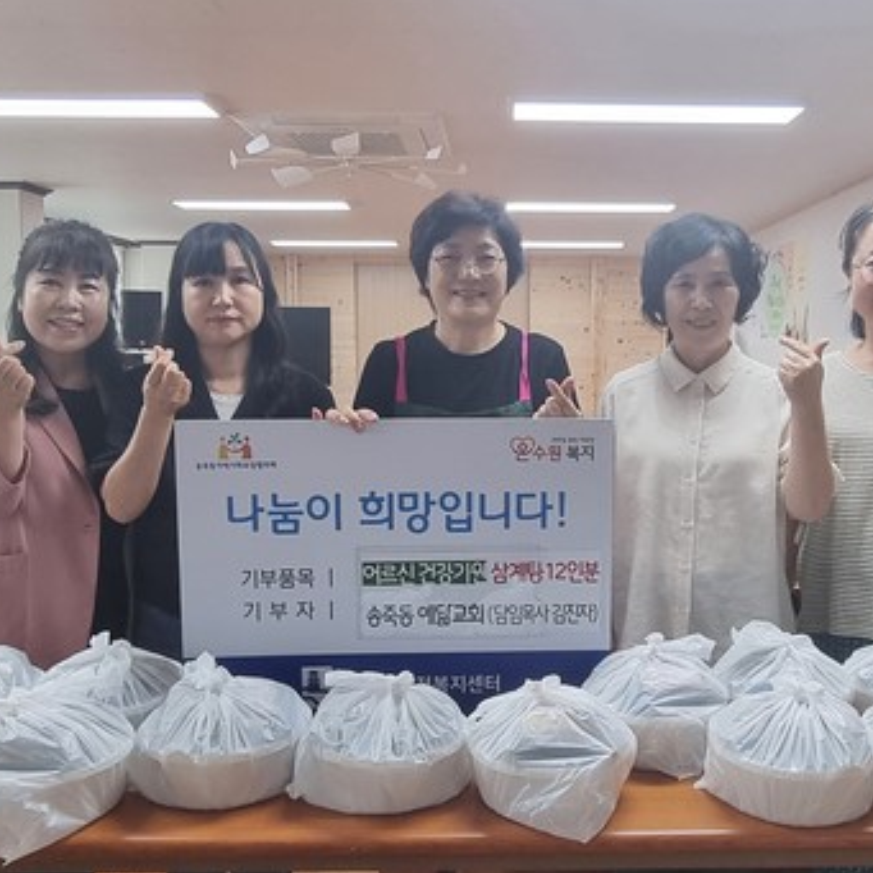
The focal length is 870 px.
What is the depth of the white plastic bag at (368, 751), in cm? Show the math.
Edges: (295, 750), (468, 749)
Actual size: about 22.7 cm
Size in the image = sqrt((468 - 295)^2 + (750 - 749)^2) = 173 px
Depth = focal length * actual size / size in the image = 870 * 22.7 / 173 = 114.2 cm
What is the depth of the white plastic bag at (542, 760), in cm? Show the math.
Edges: (467, 718), (625, 783)
Actual size: about 21.9 cm
Size in the image = sqrt((625 - 467)^2 + (783 - 718)^2) = 171 px
Depth = focal length * actual size / size in the image = 870 * 21.9 / 171 = 111.4 cm
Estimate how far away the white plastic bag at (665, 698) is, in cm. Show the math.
Edges: (656, 633), (656, 773)
Actual size: about 20.3 cm
Size in the image = 773 - 633 = 140 px
Depth = focal length * actual size / size in the image = 870 * 20.3 / 140 = 126.2 cm
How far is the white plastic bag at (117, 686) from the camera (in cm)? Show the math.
Edges: (35, 687), (181, 667)
Actual size: about 22.1 cm
Size in the image = sqrt((181 - 35)^2 + (687 - 667)^2) = 147 px
Depth = focal length * actual size / size in the image = 870 * 22.1 / 147 = 130.8 cm
